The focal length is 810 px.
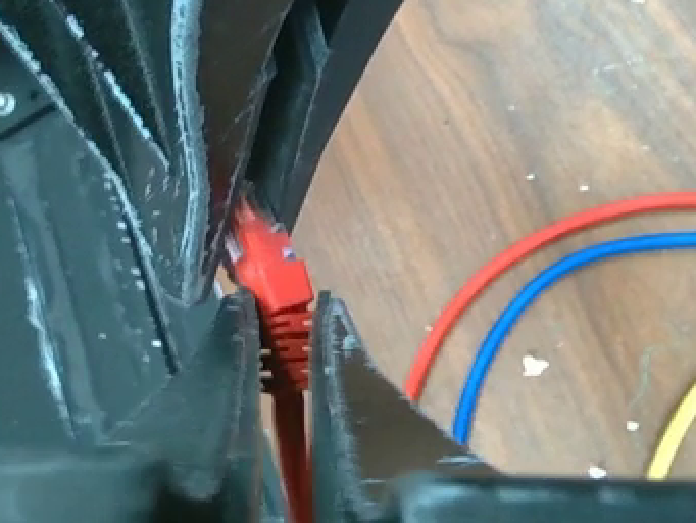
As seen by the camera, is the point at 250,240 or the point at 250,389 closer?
the point at 250,389

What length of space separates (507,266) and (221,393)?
0.863ft

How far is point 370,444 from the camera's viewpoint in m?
0.081

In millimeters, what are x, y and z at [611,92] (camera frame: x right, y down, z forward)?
(111, -71, 342)

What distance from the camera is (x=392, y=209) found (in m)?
0.368

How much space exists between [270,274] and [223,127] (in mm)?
31

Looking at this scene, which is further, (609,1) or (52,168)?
(52,168)

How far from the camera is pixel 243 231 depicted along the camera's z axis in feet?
0.471

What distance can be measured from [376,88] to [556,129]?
0.085m

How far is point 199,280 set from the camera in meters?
0.155

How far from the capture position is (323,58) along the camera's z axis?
0.120m

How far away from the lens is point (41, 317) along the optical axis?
41.9 cm

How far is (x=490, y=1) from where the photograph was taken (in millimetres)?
365

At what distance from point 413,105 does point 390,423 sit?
0.299 metres

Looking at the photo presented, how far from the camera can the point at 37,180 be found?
434 millimetres

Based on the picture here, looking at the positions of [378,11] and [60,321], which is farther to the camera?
[60,321]

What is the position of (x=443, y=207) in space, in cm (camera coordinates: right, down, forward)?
(4.2, -2.4, 36.0)

